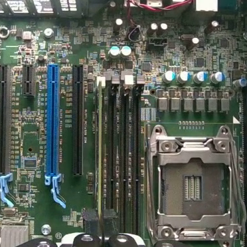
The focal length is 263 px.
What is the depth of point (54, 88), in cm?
21.7
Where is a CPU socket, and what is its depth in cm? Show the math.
Pixel: (193, 184)
Endpoints: (193, 239), (195, 136)
Size in the image = sqrt((195 - 193)^2 + (239 - 136)^2) = 103 px
Actual size ≈ 8.5 cm
Distance = focal length * actual size / size in the image = 263 * 8.5 / 103 = 21.7 cm
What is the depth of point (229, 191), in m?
0.217
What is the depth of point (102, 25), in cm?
22.6
